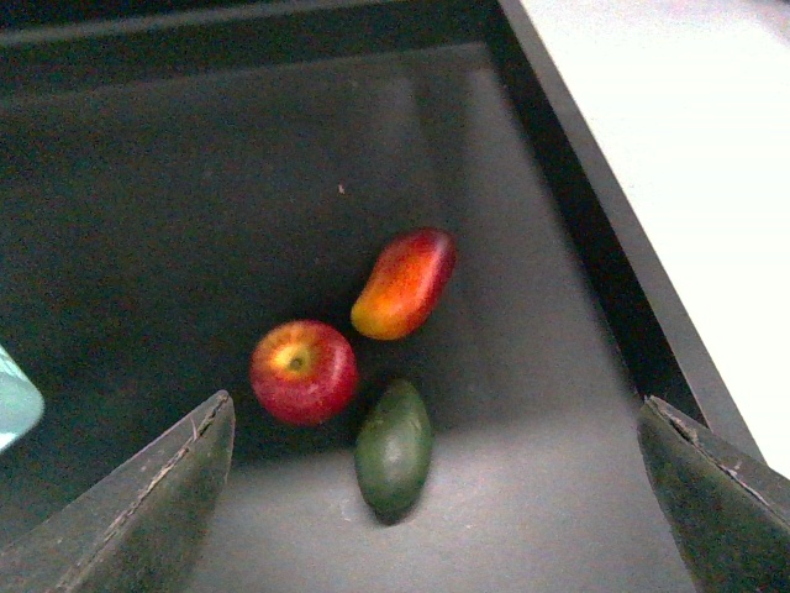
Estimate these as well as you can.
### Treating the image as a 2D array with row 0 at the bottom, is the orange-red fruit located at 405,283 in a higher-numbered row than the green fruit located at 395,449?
yes

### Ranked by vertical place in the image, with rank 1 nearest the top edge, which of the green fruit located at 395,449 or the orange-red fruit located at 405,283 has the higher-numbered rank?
the green fruit

